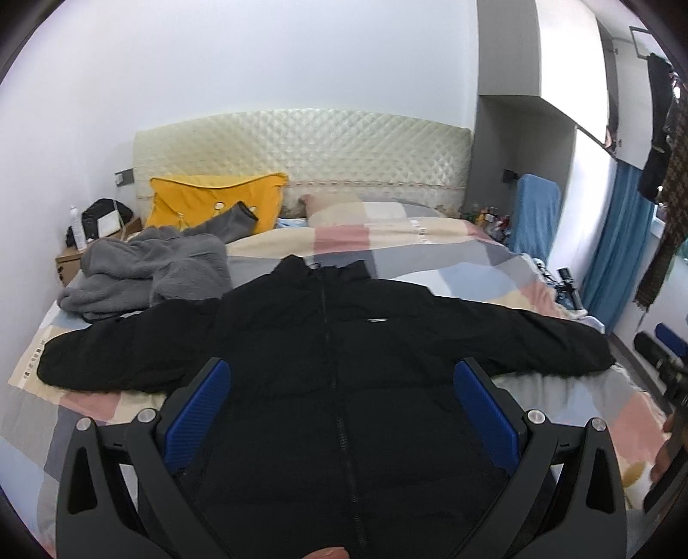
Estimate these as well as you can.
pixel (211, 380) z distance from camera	9.0 cm
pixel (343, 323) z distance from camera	48.3 cm
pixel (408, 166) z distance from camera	117.5 cm
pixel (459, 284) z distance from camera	69.1 cm
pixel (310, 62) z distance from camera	91.6 cm
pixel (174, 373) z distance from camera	36.3 cm
